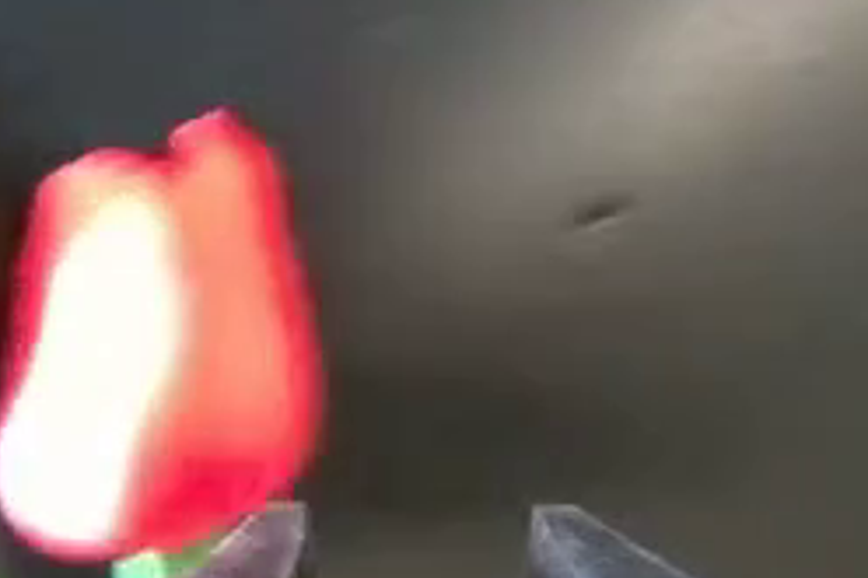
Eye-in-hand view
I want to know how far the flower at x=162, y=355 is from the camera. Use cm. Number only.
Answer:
10.0
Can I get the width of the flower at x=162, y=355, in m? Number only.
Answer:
0.030
